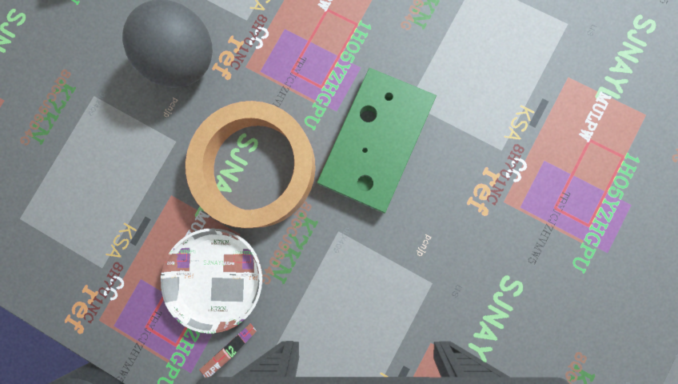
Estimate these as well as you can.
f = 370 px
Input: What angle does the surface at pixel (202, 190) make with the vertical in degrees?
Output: 90
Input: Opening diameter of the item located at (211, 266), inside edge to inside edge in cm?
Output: 8
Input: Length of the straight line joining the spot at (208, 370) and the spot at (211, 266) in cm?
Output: 9
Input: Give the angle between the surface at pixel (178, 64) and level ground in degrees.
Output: 62
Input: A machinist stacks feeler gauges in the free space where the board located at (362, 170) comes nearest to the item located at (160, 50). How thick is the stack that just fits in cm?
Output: 12
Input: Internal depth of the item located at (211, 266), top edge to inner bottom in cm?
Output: 1
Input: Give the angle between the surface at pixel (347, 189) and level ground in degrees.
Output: 0
